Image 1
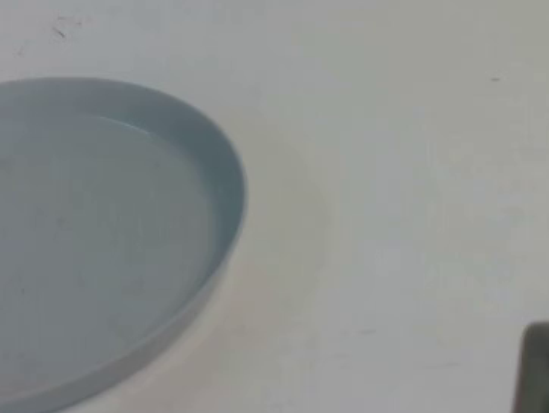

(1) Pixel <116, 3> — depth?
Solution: 20.0 inches
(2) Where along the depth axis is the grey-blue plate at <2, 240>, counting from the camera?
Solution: 14.1 inches
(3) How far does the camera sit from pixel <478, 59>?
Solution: 17.3 inches
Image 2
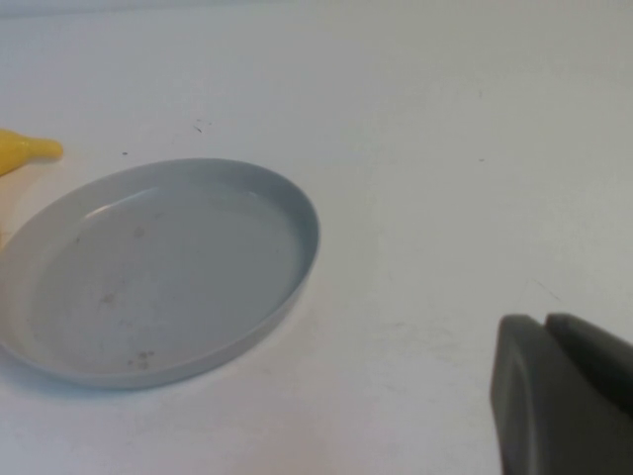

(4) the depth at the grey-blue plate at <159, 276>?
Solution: 14.0 inches
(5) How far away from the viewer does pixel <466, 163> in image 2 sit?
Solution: 16.5 inches
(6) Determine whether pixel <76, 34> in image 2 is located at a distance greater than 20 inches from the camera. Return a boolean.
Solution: True
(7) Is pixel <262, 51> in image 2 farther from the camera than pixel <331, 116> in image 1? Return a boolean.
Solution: True
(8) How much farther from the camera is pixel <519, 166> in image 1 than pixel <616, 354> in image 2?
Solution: 11.0 inches
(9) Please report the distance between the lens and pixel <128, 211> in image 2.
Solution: 16.0 inches
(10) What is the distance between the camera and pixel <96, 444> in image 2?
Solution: 10.9 inches
